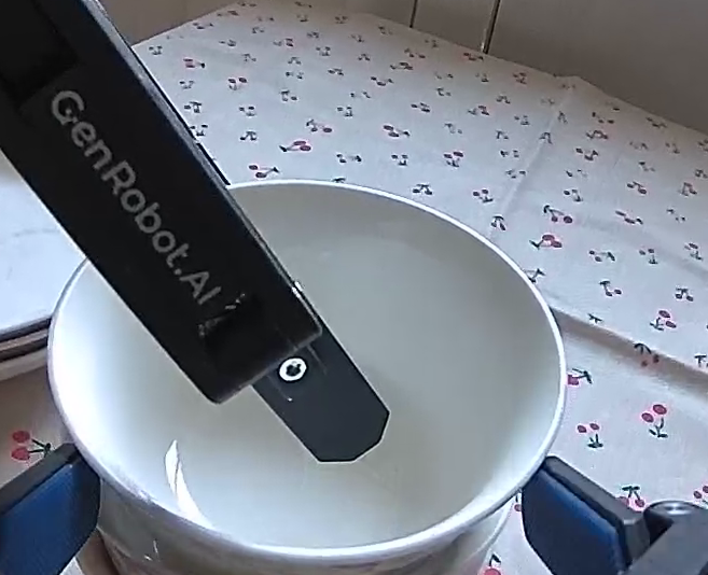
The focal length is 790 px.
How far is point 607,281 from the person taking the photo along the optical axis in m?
0.386

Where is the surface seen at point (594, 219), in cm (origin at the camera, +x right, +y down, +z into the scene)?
(13.3, -3.7, 43.1)

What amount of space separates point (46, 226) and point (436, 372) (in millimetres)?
229

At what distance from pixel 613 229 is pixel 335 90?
0.664ft

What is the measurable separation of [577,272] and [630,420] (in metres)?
0.101

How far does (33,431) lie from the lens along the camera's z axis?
10.35 inches

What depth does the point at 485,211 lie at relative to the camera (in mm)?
421

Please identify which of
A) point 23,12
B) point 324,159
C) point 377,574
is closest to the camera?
point 23,12

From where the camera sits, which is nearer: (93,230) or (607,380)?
(93,230)

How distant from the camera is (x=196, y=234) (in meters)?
0.100

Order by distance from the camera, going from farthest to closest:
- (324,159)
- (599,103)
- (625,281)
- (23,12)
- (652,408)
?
(599,103) > (324,159) > (625,281) > (652,408) > (23,12)

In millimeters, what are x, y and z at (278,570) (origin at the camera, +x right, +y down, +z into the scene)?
(-11, 43, 115)

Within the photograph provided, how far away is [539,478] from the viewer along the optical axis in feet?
0.429

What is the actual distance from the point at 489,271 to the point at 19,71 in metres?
0.115

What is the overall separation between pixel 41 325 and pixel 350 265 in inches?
4.49

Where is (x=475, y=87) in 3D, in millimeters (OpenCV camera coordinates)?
(87, -141, 553)

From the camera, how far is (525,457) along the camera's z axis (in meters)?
0.137

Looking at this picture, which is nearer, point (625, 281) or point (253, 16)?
point (625, 281)

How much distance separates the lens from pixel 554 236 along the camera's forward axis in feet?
1.354

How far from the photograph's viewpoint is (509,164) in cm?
46.6

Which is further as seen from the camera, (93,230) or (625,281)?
(625,281)

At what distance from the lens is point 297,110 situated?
0.485m

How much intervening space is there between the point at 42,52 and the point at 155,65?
455mm
